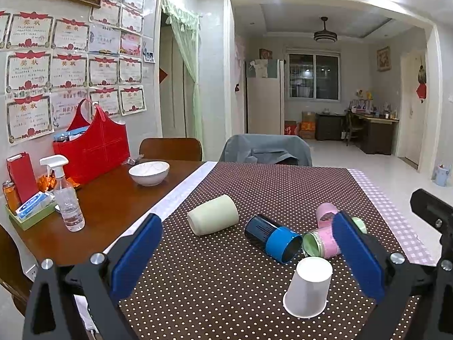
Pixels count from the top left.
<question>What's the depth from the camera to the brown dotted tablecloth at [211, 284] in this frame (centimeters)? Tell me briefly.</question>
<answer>It's 31.2 centimeters away.</answer>
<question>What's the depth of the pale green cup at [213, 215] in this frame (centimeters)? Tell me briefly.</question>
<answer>It's 44.4 centimeters away.</answer>
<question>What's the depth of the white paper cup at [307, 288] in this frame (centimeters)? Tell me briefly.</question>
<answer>It's 22.7 centimeters away.</answer>
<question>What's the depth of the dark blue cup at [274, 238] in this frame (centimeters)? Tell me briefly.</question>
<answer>It's 36.2 centimeters away.</answer>
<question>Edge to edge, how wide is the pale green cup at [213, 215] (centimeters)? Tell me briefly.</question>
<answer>7.4 centimeters, roughly.</answer>
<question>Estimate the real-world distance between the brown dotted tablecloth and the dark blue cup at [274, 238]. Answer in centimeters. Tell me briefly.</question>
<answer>Estimated: 14.4 centimeters.</answer>
